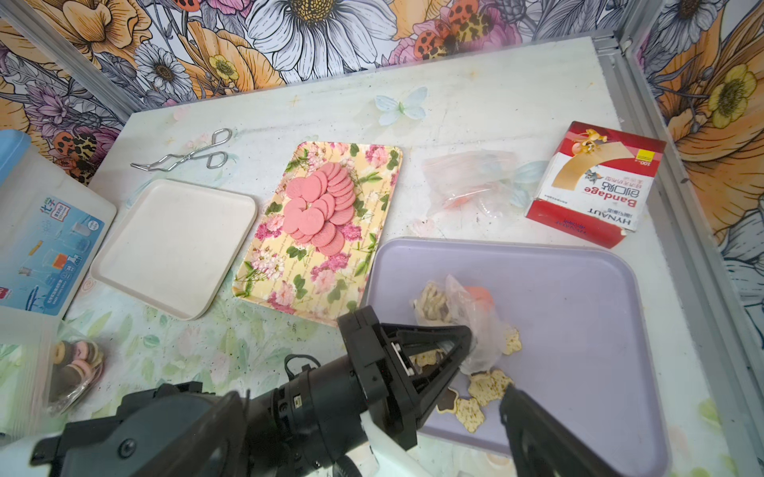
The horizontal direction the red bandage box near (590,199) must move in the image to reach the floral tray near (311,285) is left.
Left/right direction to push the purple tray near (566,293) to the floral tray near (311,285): left.
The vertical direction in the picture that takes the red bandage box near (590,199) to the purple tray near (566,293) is down.
